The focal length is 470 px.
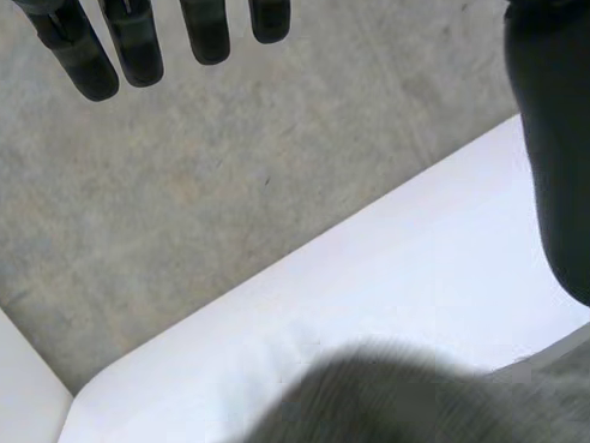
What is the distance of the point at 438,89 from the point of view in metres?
0.64

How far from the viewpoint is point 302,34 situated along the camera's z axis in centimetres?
58.0

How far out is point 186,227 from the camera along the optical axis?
59.7 cm

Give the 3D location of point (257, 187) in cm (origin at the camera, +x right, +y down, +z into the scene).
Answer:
(-4.9, -4.4, 60.8)

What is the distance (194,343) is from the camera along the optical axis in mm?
538

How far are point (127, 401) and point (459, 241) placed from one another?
386mm

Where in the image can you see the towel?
(402, 426)

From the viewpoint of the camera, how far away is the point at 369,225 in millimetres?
601

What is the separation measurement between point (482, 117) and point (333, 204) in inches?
9.71

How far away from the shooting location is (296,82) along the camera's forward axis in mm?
591

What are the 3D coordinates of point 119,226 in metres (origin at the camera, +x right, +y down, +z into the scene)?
(-0.217, 0.006, 0.576)

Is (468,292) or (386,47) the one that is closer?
(468,292)

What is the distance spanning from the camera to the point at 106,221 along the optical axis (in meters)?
0.57

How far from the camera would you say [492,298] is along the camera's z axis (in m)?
0.41

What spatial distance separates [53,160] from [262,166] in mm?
249

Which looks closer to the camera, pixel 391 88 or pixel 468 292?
pixel 468 292

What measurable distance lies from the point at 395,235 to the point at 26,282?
44.8 centimetres
